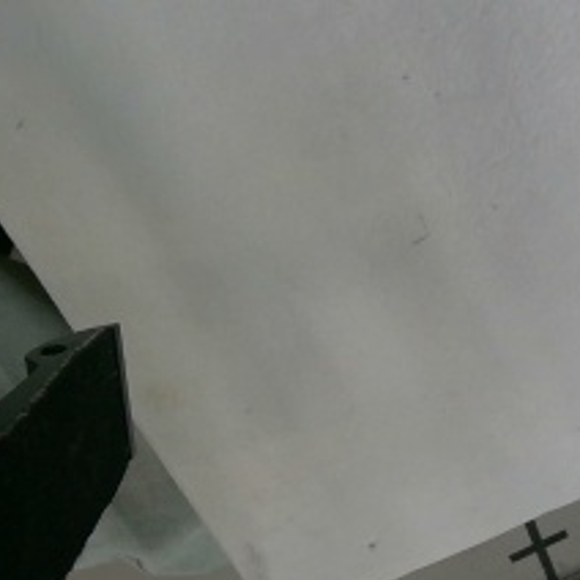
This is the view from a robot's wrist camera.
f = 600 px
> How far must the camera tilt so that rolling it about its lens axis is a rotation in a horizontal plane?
11 degrees
